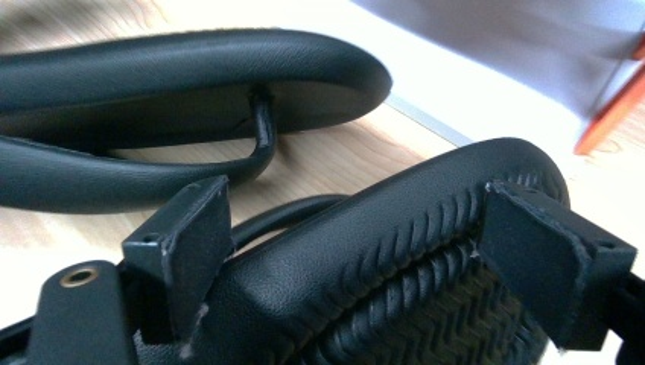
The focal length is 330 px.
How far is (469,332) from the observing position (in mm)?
108

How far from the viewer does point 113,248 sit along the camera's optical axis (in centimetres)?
17.8

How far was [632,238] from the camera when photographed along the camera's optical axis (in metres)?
0.181

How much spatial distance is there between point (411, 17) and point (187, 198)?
250mm

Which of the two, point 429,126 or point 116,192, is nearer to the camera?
point 116,192

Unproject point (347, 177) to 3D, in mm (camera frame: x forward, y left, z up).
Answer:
(201, -16, 3)

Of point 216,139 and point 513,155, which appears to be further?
point 216,139

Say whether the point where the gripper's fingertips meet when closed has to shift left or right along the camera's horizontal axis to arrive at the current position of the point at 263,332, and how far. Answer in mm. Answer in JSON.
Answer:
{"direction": "left", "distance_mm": 23}

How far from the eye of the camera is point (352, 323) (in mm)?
88

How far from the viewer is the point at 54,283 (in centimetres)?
5.6

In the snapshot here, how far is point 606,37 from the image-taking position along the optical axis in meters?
0.248

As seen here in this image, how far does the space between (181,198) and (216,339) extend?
0.114 feet

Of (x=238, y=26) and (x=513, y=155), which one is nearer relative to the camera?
(x=513, y=155)

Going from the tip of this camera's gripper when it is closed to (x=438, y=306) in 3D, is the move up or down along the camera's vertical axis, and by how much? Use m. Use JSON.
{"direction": "down", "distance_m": 0.031}

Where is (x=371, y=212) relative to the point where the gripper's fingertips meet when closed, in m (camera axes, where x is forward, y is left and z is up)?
(-0.018, -0.005, -0.002)

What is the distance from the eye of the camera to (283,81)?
0.130 metres

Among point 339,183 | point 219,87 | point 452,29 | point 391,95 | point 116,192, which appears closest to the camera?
point 116,192

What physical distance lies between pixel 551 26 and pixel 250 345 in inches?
12.10

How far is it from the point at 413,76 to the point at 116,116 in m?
0.182

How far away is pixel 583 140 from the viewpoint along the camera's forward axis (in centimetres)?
19.0

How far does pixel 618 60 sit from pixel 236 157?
0.277 meters

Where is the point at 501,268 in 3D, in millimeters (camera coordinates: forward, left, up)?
(87, -47, -23)

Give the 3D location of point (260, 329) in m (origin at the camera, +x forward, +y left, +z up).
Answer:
(0.079, 0.015, -0.035)

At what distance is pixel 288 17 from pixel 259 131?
0.162 m

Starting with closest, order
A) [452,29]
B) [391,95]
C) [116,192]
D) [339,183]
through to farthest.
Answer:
[116,192] < [339,183] < [391,95] < [452,29]

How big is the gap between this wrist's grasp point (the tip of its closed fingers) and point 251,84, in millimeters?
61

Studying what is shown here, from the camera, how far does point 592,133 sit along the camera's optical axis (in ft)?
0.606
